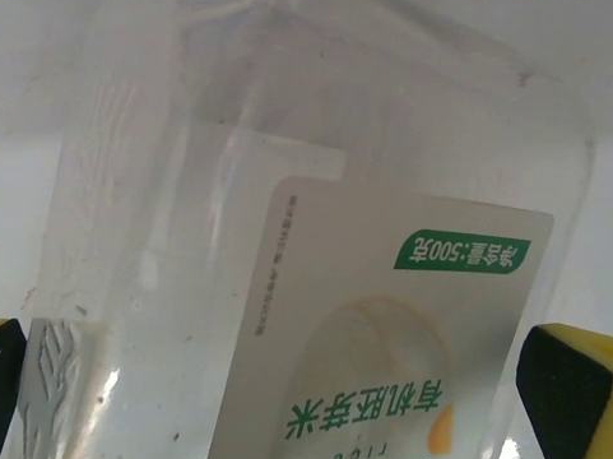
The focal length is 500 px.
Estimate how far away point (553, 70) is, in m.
0.130
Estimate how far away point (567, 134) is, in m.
0.132
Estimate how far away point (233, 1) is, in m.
0.127
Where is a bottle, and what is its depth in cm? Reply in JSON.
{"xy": [249, 68], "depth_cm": 12.6}
